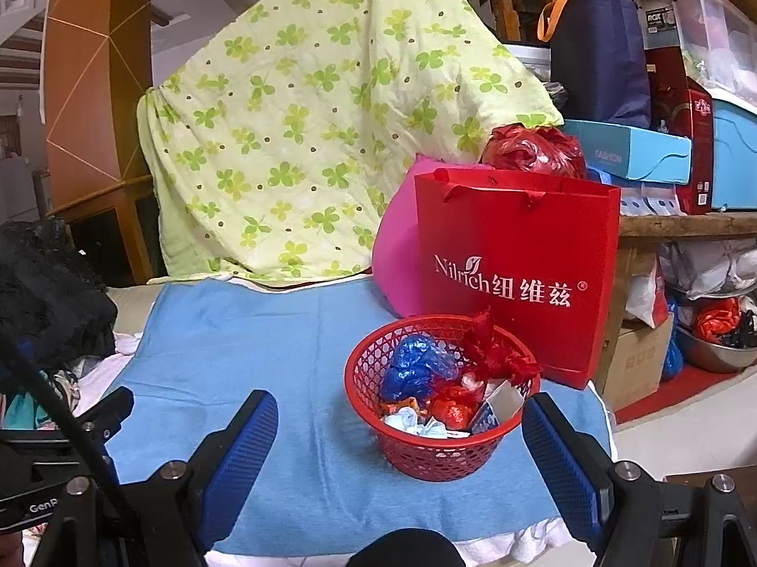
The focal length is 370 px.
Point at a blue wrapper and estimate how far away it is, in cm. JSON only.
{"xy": [418, 361], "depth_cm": 50.0}
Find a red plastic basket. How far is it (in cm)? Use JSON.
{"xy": [425, 458], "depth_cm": 39.7}
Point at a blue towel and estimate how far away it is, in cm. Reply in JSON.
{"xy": [328, 494], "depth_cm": 43.1}
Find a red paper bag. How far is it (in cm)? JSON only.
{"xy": [522, 244], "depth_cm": 50.5}
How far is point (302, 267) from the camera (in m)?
1.195
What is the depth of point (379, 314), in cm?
86.9
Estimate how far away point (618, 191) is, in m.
0.451
